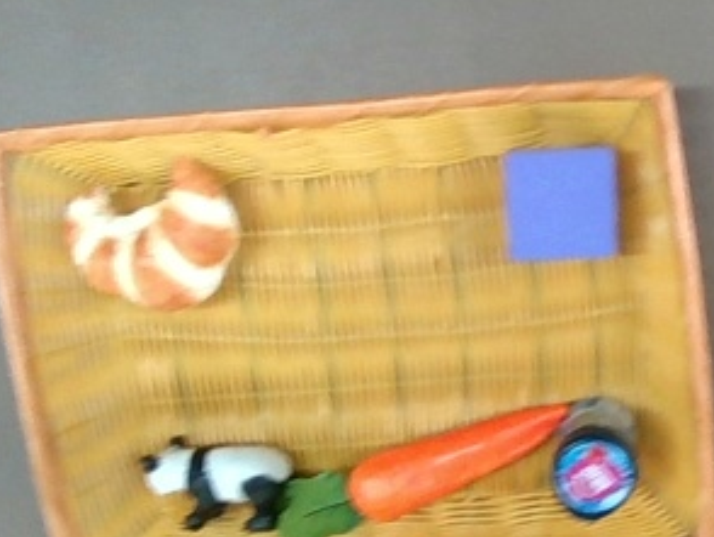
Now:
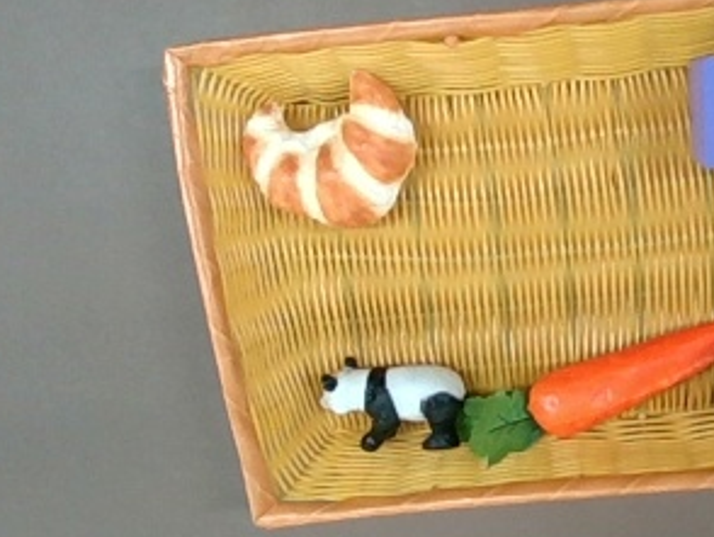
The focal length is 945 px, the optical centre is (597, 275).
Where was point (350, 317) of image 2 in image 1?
[177, 396]
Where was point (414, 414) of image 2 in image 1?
[235, 495]
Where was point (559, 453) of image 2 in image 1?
[380, 536]
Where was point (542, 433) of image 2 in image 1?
[362, 517]
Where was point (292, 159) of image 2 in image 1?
[110, 243]
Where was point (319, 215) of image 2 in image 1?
[137, 298]
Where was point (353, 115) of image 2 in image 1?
[170, 202]
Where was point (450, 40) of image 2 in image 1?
[262, 130]
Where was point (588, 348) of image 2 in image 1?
[417, 430]
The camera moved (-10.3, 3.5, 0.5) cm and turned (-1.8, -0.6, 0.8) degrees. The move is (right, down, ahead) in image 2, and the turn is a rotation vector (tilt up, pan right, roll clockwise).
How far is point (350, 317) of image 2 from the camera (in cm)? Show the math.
In image 1: (177, 396)
Lens distortion: small
Corrected for the turn = (177, 396) rotated by (1.8, 0.6, -0.8) degrees = (192, 371)
Shift in x = 192 - 350 = -158 px
Pixels from centre = 192 - 597 = -405 px
Depth = (focal length * move right - pixels from centre * move ahead) / shift = (945 * (-10.3) - (-405) * 0.5) / (-158) = (-9733.5 - (-202.5)) / (-158) = -9531 / (-158) = 60.3 cm
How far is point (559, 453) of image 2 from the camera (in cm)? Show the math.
In image 1: (380, 536)
Lens distortion: small
Corrected for the turn = (380, 536) rotated by (1.8, 0.6, -0.8) degrees = (396, 507)
Shift in x = 396 - 559 = -163 px
Pixels from centre = 396 - 597 = -201 px
Depth = (focal length * move right - pixels from centre * move ahead) / shift = (945 * (-10.3) - (-201) * 0.5) / (-163) = (-9733.5 - (-100.5)) / (-163) = -9633 / (-163) = 59.1 cm
